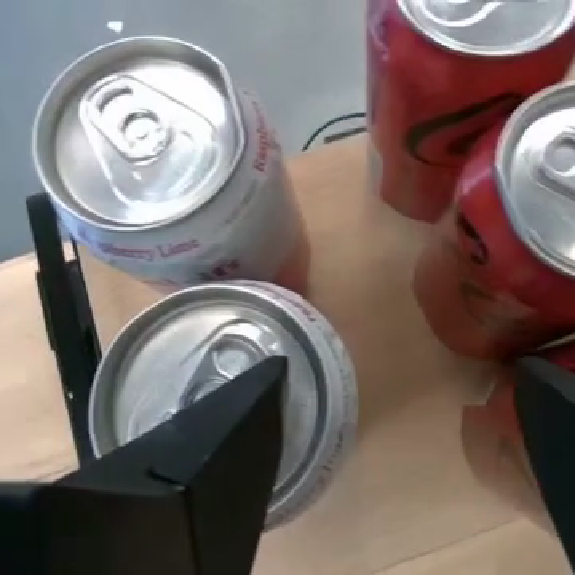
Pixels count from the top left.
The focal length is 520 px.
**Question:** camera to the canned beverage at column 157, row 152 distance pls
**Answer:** Roughly 12.9 centimeters.

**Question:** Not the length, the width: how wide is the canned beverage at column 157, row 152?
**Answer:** Close to 6.3 centimeters.

